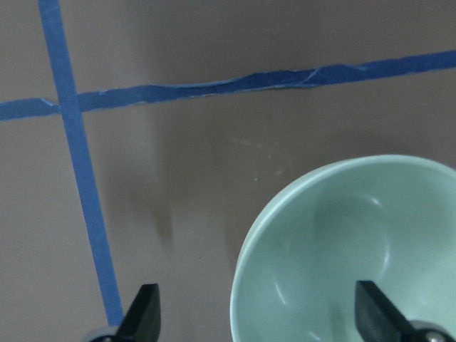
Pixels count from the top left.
EE vertical move in image to aim at the green bowl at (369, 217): up
the green bowl left-right offset from the jaws (inches; use signs: + is right): 2.7
